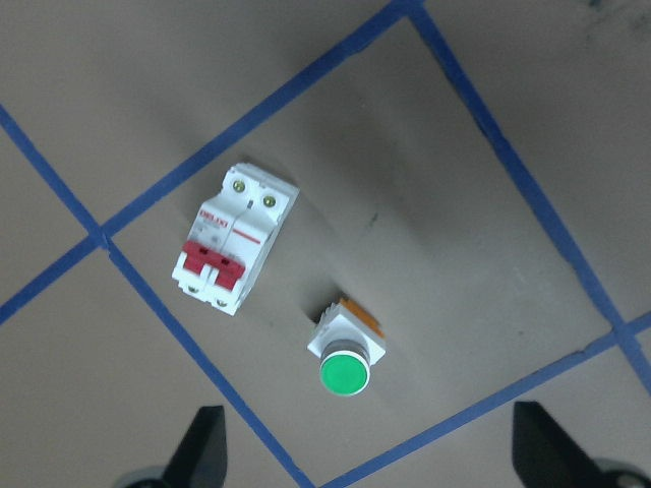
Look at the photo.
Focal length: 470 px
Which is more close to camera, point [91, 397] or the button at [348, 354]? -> The button at [348, 354].
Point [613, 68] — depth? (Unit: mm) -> 256mm.
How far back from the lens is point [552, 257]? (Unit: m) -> 0.285m.
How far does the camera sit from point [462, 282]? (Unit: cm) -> 29.4cm.
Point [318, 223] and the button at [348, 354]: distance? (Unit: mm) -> 84mm.
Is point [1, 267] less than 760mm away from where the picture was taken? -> Yes.
